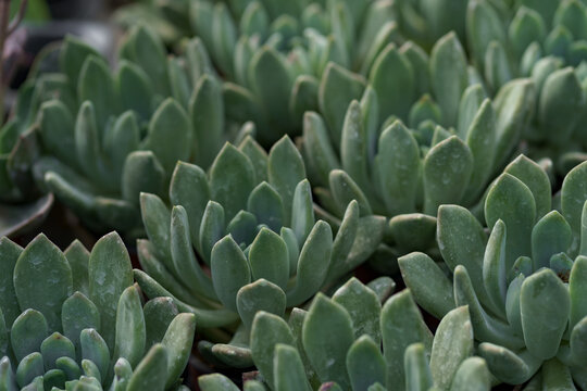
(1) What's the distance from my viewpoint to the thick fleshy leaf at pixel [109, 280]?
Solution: Around 45.7 cm.
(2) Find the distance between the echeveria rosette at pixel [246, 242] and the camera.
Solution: Depth: 48.6 cm.
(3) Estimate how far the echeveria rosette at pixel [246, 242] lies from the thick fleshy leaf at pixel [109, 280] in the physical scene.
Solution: Looks like 5.8 cm.
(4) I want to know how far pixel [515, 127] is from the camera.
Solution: Somewhere near 52.4 cm.
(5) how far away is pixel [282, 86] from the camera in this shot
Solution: It's about 57.4 cm away.
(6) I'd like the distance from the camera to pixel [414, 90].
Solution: Depth: 56.7 cm.
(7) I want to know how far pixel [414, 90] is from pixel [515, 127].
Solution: Around 6.1 cm, point to point.
